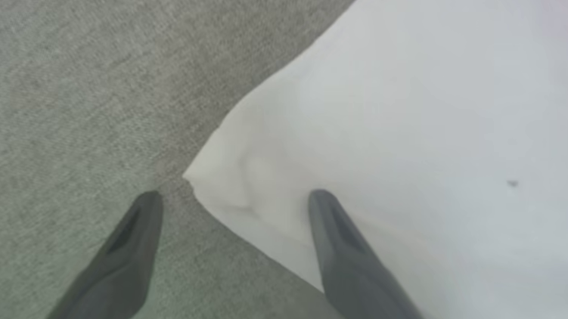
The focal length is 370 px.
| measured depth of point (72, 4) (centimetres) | 12.0 |
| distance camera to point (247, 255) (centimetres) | 10.7 |
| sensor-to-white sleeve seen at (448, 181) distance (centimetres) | 10.8 |
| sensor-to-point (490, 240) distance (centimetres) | 10.5 |
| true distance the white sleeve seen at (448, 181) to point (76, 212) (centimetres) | 11.1 |
